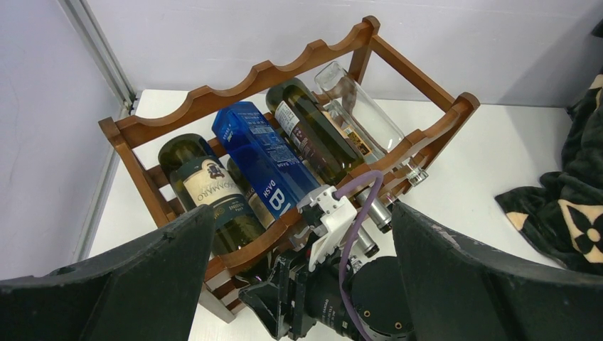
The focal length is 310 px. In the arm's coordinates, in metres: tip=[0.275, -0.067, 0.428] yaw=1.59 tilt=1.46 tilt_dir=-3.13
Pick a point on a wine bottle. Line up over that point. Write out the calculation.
Wine bottle: at (202, 182)
Spot straight below the gripper: (286, 291)
Gap right in the picture ≈ -0.107 m
Gap up in the picture ≈ 0.127 m
Picture right, in the arm's axes = (cos(yaw), sin(yaw)) = (cos(1.59), sin(1.59)) = (-0.019, 1.000)
Picture up, in the arm's axes = (-sin(yaw), cos(yaw)) = (-1.000, -0.019)
Move = gap right · picture right + gap up · picture up = -0.107 · (-0.019, 1.000) + 0.127 · (-1.000, -0.019) = (-0.125, -0.109) m
New position = tip + move = (0.275, -0.067) + (-0.125, -0.109) = (0.150, -0.176) m
Length of the move = √((-0.125)² + (-0.109)²) = 0.166 m
Lined up to begin with (within 0.02 m)? 0.166 ≥ 0.02, so no
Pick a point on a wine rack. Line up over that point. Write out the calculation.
Wine rack: at (131, 131)
Spot straight below the gripper: (286, 291)
Gap right in the picture ≈ -0.185 m
Gap up in the picture ≈ 0.165 m
Picture right, in the arm's axes = (cos(yaw), sin(yaw)) = (cos(1.59), sin(1.59)) = (-0.019, 1.000)
Picture up, in the arm's axes = (-sin(yaw), cos(yaw)) = (-1.000, -0.019)
Move = gap right · picture right + gap up · picture up = -0.185 · (-0.019, 1.000) + 0.165 · (-1.000, -0.019) = (-0.161, -0.188) m
New position = tip + move = (0.275, -0.067) + (-0.161, -0.188) = (0.114, -0.255) m
Length of the move = √((-0.161)² + (-0.188)²) = 0.248 m
Lined up to begin with (within 0.02 m)? 0.248 ≥ 0.02, so no
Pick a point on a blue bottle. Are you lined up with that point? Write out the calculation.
Blue bottle: at (279, 177)
Spot straight below the gripper: (286, 291)
Gap right in the picture ≈ -0.012 m
Gap up in the picture ≈ 0.143 m
Picture right, in the arm's axes = (cos(yaw), sin(yaw)) = (cos(1.59), sin(1.59)) = (-0.019, 1.000)
Picture up, in the arm's axes = (-sin(yaw), cos(yaw)) = (-1.000, -0.019)
Move = gap right · picture right + gap up · picture up = -0.012 · (-0.019, 1.000) + 0.143 · (-1.000, -0.019) = (-0.143, -0.015) m
New position = tip + move = (0.275, -0.067) + (-0.143, -0.015) = (0.132, -0.082) m
Length of the move = √((-0.143)² + (-0.015)²) = 0.144 m
Lined up (within 0.02 m)? 0.144 ≥ 0.02, so no
